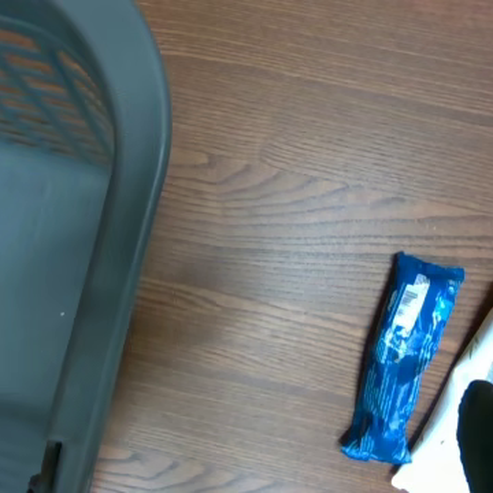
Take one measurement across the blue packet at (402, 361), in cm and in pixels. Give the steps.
Physical size ≈ 17.8 cm
Edge pixels: (374, 459), (431, 264)
Apparent size = sqrt((431 - 374)^2 + (459 - 264)^2) = 203 px
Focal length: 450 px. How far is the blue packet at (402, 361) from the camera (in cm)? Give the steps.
Distance = focal length * physical size / apparent size = 450 * 17.8 / 203 = 39.5 cm
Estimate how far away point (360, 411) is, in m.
0.397
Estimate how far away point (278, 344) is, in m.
0.413
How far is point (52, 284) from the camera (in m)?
0.411
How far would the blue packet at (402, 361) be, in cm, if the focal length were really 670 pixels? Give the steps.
Distance = focal length * physical size / apparent size = 670 * 17.8 / 203 = 58.7 cm
